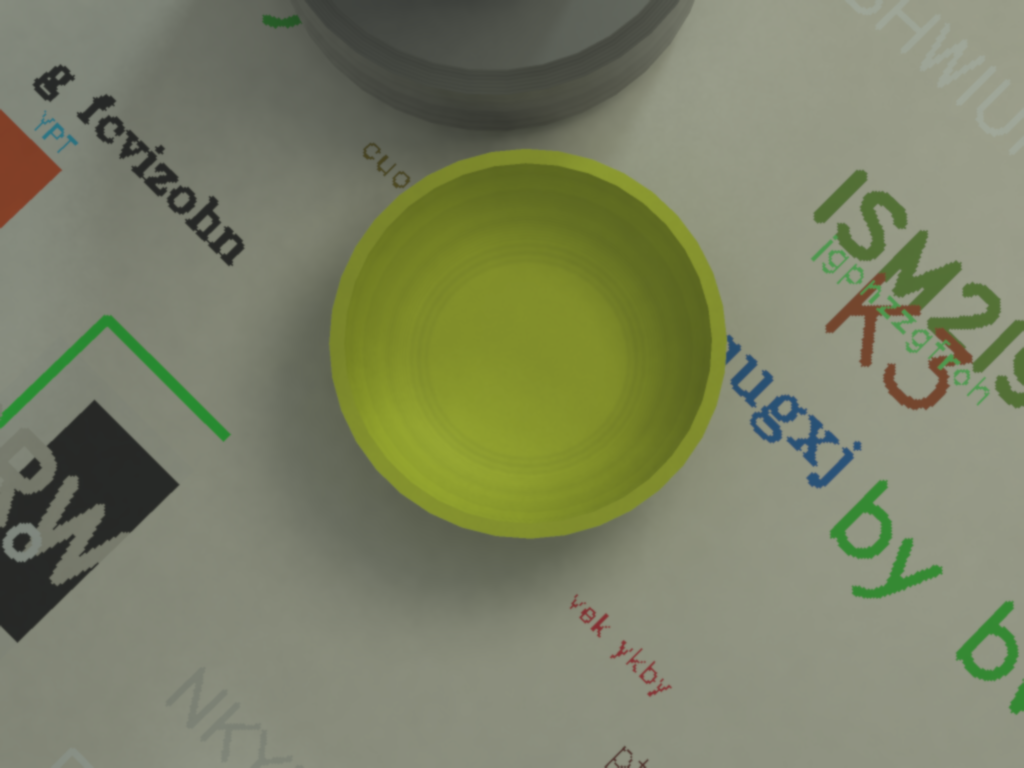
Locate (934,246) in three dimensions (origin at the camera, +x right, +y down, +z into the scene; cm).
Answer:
(8.8, -2.9, 66.1)

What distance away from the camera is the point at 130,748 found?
2.102 feet

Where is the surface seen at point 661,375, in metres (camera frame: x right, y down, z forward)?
(0.030, -0.002, 0.647)

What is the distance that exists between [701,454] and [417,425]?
59mm

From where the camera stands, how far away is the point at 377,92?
65.7 cm

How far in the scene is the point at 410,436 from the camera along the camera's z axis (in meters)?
0.643

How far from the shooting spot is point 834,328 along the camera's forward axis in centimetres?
65.7

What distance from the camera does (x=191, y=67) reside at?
26.29 inches

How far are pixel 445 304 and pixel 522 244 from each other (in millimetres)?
20

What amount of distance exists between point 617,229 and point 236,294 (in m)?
0.080

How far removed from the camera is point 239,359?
656 mm

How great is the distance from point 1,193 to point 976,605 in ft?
0.717

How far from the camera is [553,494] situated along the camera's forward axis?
641 millimetres

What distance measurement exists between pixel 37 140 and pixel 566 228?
0.370 ft

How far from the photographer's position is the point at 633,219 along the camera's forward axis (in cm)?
64.5

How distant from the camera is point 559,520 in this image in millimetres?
627

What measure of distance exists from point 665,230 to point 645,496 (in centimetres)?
5.5

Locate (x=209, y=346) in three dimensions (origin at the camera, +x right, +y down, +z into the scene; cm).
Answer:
(-6.2, -0.8, 65.6)
